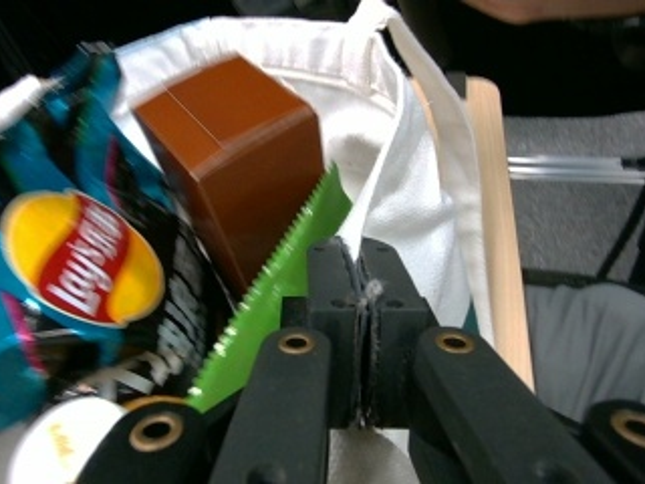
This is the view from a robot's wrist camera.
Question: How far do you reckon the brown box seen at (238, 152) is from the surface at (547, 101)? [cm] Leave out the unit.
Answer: 116

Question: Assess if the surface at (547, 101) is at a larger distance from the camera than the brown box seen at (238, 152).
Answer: yep

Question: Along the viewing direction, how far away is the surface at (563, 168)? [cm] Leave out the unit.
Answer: 122

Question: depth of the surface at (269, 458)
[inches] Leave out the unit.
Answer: 2

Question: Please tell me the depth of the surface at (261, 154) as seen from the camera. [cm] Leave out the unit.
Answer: 14

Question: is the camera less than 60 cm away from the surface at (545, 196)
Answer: nope

